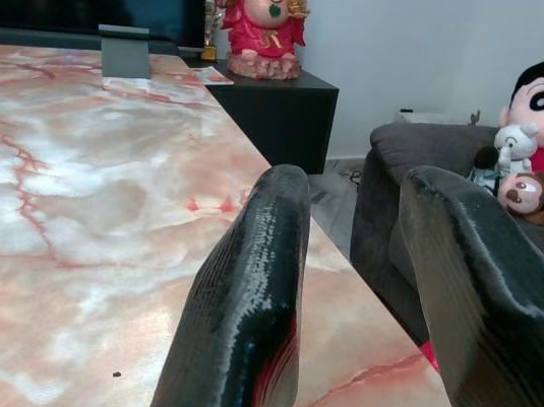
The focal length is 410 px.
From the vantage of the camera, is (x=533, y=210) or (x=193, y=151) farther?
(x=533, y=210)

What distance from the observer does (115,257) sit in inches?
9.30

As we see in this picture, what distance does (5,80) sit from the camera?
0.521 metres

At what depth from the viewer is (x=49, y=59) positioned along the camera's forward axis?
65.7 cm

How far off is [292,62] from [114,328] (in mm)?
1461

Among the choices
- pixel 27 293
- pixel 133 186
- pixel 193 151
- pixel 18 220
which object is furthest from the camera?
pixel 193 151

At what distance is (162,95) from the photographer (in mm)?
539

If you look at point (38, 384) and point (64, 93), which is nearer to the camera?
point (38, 384)

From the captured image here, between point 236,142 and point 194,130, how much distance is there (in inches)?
1.99

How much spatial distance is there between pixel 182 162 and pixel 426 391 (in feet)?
0.844

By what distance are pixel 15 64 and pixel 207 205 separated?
1.600 feet

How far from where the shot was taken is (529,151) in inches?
37.03

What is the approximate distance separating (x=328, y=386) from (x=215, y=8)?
5.054 feet

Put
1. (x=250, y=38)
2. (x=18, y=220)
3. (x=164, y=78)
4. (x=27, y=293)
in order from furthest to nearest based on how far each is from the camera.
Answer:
(x=250, y=38) → (x=164, y=78) → (x=18, y=220) → (x=27, y=293)

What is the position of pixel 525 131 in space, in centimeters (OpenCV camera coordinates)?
(60.7, -17.3, 94.9)

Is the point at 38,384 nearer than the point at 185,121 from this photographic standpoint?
Yes

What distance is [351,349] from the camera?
193mm

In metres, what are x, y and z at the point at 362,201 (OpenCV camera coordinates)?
(0.266, -0.006, 1.198)

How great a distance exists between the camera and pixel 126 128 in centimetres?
41.6

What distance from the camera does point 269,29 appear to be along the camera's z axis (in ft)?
4.771

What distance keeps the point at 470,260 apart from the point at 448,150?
1079 millimetres

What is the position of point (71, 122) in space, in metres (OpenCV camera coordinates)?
(-0.199, -0.081, 0.415)

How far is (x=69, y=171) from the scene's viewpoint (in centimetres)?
32.2
